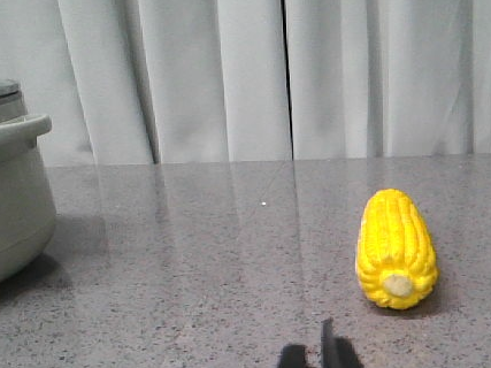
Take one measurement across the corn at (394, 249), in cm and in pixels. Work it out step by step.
Actual span: about 5.2 cm
Edge pixels: (356, 259), (432, 240)
Apparent span = sqrt((432 - 356)^2 + (259 - 240)^2) = 78 px
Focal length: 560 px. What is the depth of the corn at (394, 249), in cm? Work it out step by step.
Distance = focal length * actual span / apparent span = 560 * 5.2 / 78 = 37.3 cm
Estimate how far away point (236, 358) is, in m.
0.320
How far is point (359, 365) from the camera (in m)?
0.101
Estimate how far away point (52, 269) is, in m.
0.459
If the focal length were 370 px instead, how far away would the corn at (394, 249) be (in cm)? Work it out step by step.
Distance = focal length * actual span / apparent span = 370 * 5.2 / 78 = 24.7 cm
